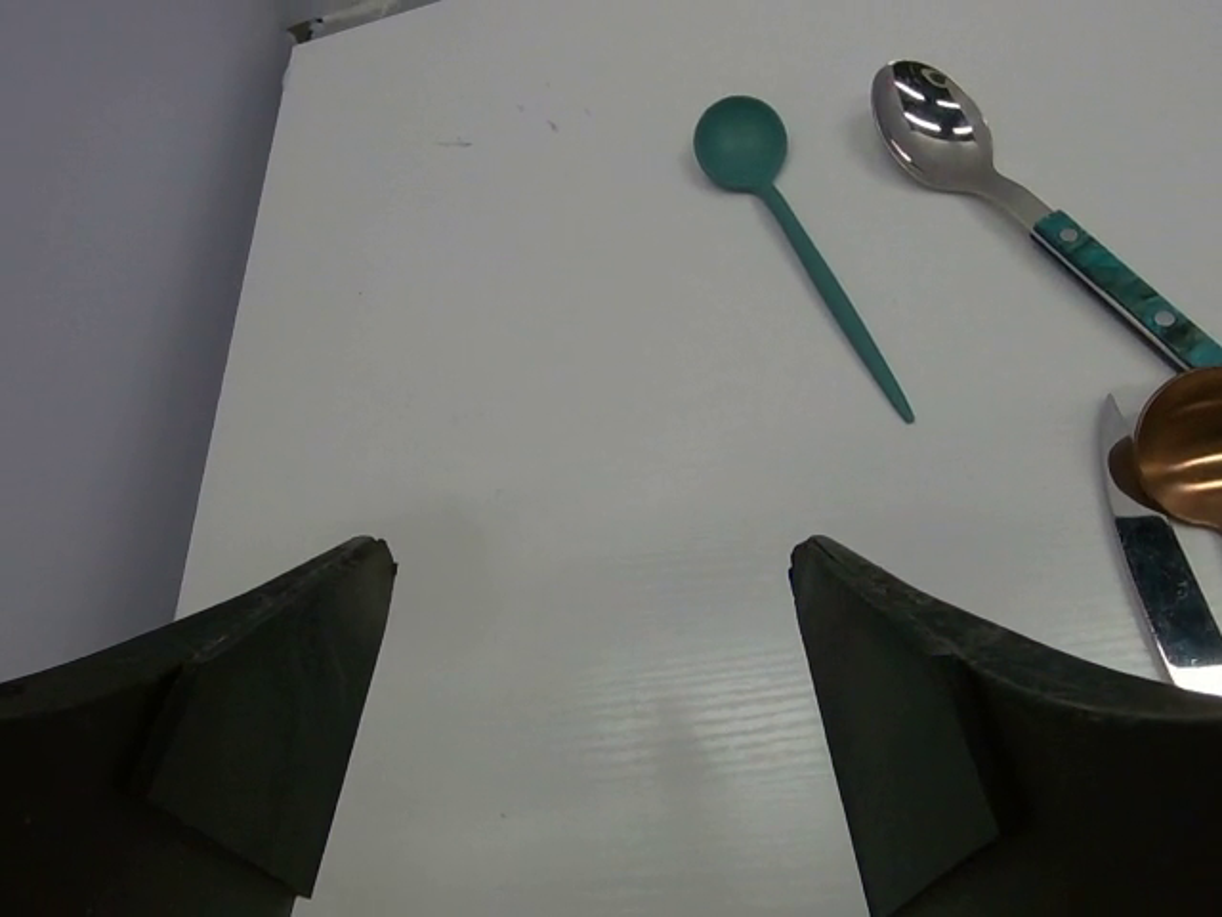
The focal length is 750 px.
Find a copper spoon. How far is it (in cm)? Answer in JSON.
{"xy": [1177, 440], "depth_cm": 23.1}
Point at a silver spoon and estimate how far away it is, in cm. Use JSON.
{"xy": [936, 132], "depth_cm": 30.2}
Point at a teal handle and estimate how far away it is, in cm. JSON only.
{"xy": [825, 281], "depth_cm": 30.7}
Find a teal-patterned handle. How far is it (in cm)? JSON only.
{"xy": [1186, 344], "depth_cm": 25.2}
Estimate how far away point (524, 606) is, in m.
0.289
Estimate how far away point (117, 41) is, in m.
0.381
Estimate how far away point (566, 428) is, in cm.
31.6
